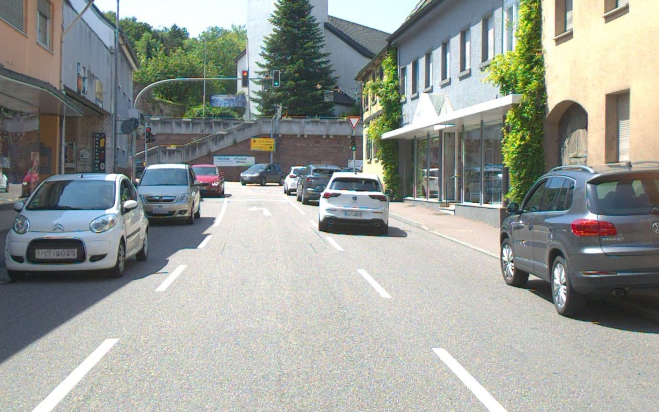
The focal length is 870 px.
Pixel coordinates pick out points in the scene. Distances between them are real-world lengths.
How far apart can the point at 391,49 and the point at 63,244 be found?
26.9m

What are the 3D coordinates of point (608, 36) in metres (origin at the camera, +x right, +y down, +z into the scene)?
(5.21, -3.00, 16.05)

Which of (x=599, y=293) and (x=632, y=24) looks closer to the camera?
(x=599, y=293)

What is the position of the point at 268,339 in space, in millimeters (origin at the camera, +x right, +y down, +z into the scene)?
(-539, 1131, 7734)

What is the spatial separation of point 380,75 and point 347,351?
35.7 m

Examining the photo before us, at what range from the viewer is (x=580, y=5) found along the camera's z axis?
17480mm

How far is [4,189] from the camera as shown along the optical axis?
2141 cm

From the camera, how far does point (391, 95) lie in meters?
36.8

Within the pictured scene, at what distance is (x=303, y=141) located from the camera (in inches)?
2941

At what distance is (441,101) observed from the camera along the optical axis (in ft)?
92.6

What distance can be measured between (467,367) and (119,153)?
35575 mm

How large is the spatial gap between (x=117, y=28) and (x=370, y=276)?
27.4 metres

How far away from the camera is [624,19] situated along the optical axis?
15.3 metres

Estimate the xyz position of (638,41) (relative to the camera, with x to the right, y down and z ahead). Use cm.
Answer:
(532, -271, 1481)

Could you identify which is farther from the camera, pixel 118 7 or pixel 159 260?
pixel 118 7

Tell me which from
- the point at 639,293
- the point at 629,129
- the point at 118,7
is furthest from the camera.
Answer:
the point at 118,7

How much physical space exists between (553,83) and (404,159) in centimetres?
1802

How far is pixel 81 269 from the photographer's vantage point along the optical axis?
12355mm

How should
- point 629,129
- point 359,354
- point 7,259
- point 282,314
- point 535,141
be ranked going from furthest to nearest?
point 535,141
point 629,129
point 7,259
point 282,314
point 359,354

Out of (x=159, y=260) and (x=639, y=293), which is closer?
(x=639, y=293)

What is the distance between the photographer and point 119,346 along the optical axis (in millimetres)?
7620

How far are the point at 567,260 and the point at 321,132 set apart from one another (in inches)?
2533

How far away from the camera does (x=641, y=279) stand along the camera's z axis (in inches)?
371
